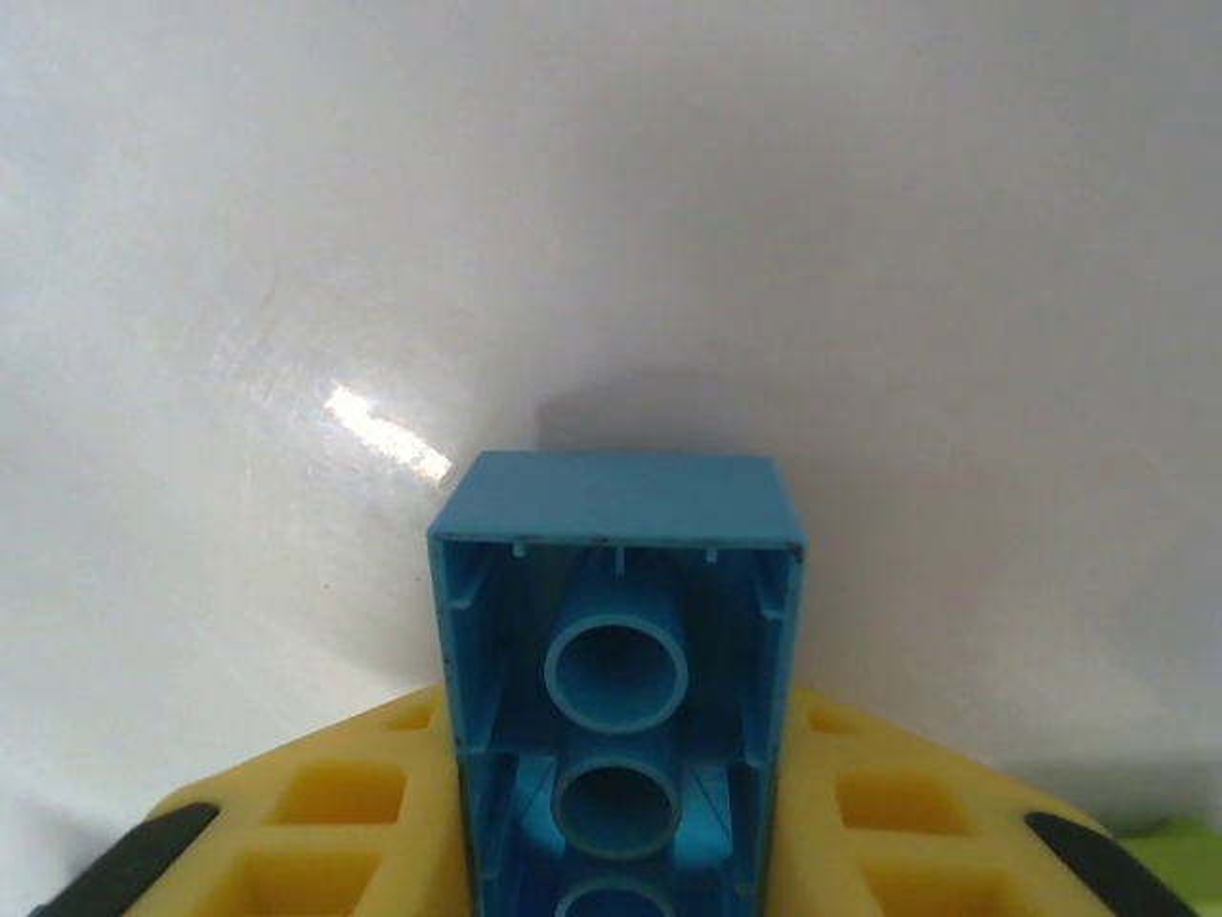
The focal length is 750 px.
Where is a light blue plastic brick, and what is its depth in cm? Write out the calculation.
Pixel: (617, 591)
Edge pixels: (447, 684), (787, 684)
Apparent span = 787 - 447 = 340 px
True span: about 3.0 cm
Distance = focal length * true span / apparent span = 750 * 3.0 / 340 = 6.6 cm
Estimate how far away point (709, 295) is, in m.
0.08
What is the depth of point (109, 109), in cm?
7.9
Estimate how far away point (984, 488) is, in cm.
8.3
